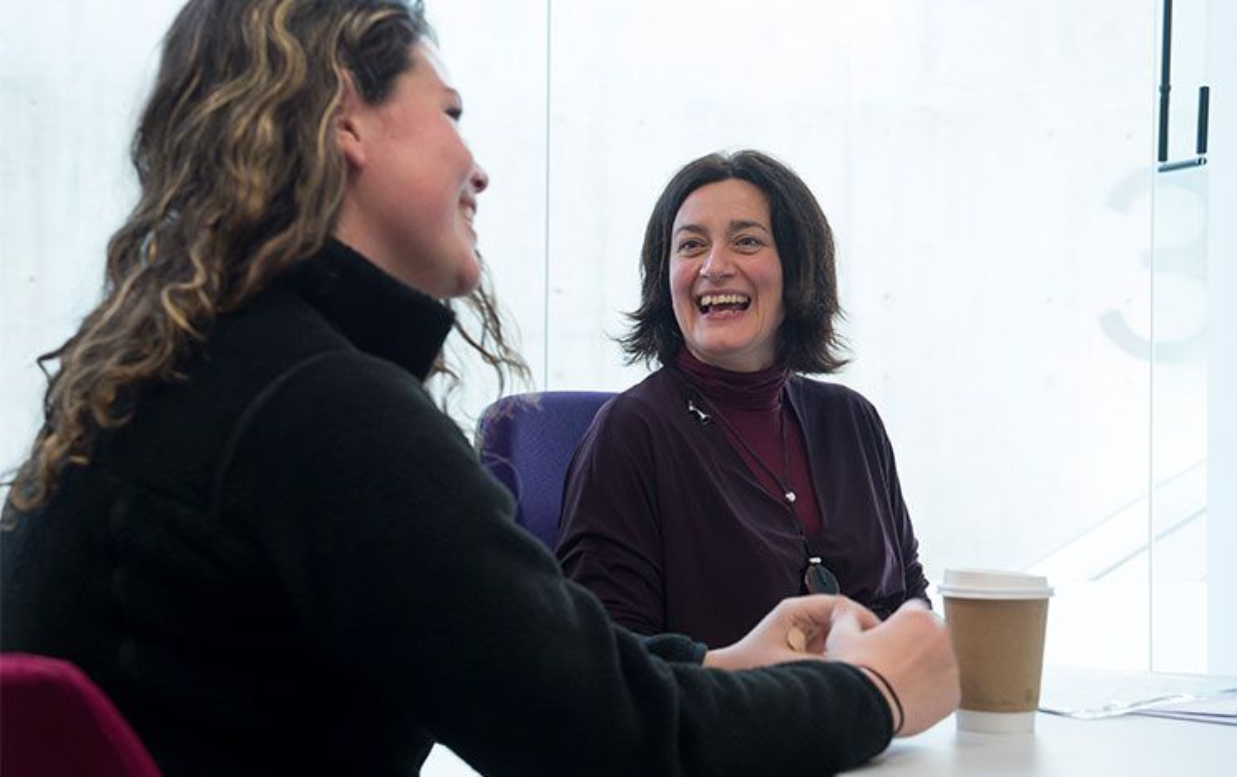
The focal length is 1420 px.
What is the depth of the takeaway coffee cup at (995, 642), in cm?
120.9
